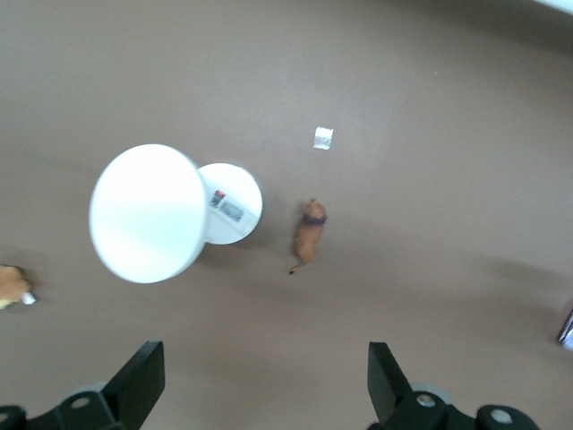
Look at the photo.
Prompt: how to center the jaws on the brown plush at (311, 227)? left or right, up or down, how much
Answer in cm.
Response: Right by 4.0 centimeters, up by 2.2 centimeters.

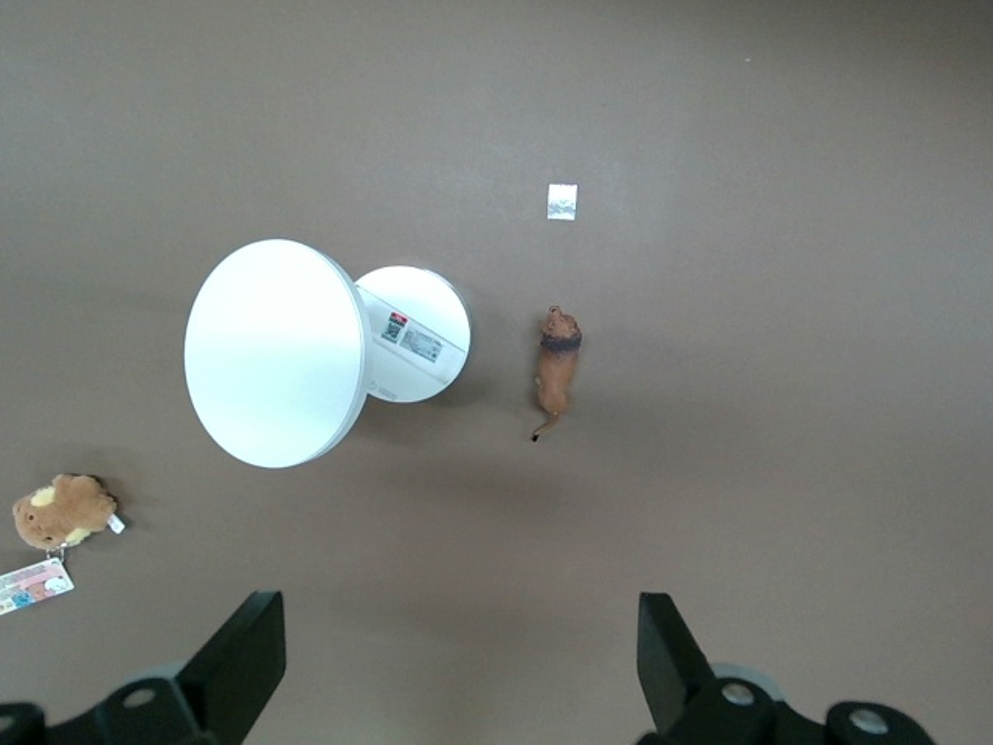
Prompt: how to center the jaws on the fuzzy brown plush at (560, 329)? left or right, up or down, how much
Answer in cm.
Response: Right by 5.7 centimeters, up by 7.4 centimeters.

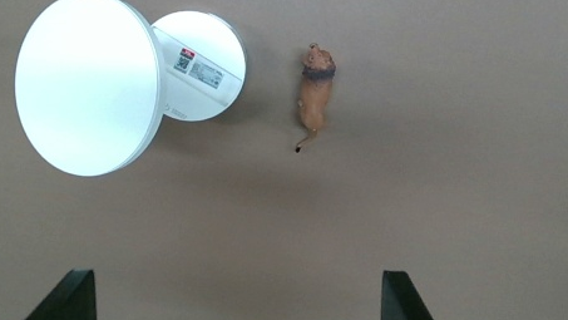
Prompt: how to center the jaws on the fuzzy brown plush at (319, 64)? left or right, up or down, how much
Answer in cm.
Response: Right by 5.7 centimeters, up by 6.7 centimeters.

